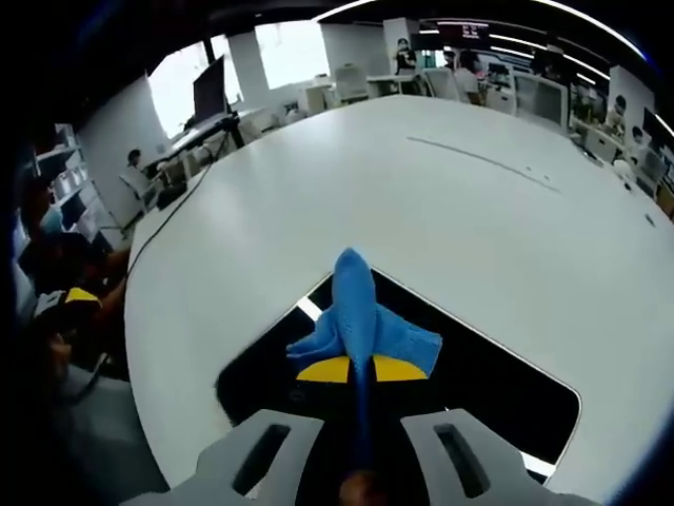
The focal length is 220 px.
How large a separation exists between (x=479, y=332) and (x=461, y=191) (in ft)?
0.591

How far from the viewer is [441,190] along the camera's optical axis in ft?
0.801

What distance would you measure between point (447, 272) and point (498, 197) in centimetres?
14.7

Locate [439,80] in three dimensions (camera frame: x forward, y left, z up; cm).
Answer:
(133.9, -76.8, 151.2)

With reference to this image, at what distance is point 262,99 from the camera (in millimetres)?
3516

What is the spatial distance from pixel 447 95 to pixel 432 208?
6.404 feet

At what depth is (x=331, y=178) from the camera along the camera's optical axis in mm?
299

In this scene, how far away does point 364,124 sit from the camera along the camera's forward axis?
481mm

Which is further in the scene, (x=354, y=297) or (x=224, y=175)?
(x=224, y=175)

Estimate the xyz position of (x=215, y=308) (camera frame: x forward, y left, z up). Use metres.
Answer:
(0.178, 0.125, -0.047)

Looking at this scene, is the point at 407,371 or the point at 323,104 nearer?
the point at 407,371

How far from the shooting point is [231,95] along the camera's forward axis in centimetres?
311.0

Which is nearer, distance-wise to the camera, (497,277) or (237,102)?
(497,277)

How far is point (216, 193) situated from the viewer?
0.354 m

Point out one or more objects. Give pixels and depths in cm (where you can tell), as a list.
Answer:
- blue cleaning cloth (361,318): 11.8 cm
- dark mirror (496,363)
- white table (443,212): 21.7 cm

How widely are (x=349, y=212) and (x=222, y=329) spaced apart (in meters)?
0.171

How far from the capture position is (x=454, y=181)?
0.255 metres

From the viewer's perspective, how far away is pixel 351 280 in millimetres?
131
